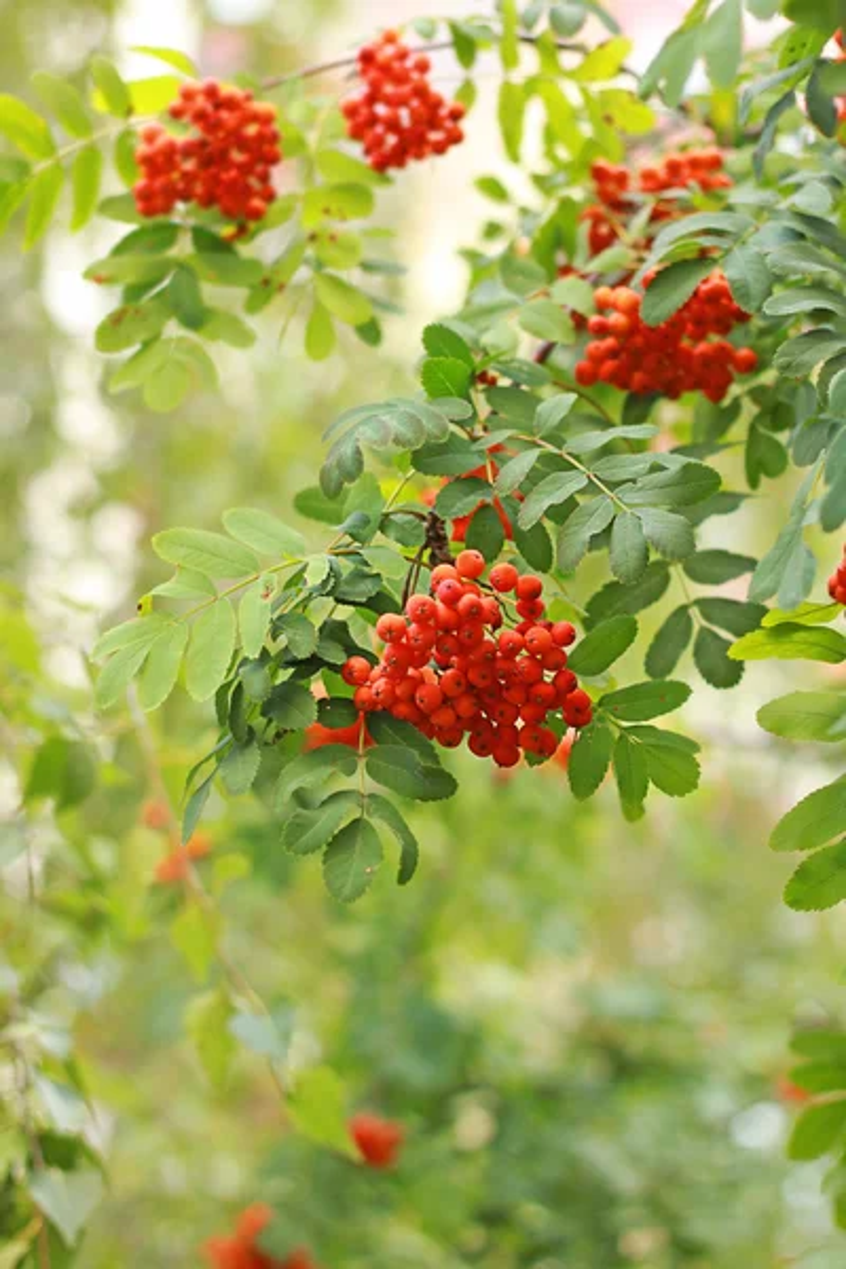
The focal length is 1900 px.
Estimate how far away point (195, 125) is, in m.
0.886
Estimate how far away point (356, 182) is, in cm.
93.2
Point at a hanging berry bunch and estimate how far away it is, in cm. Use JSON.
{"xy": [474, 665], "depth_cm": 65.1}
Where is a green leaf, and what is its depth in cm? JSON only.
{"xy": [206, 553], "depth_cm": 73.4}
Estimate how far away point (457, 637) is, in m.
0.646
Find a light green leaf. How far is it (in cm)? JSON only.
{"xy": [210, 650], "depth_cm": 71.1}
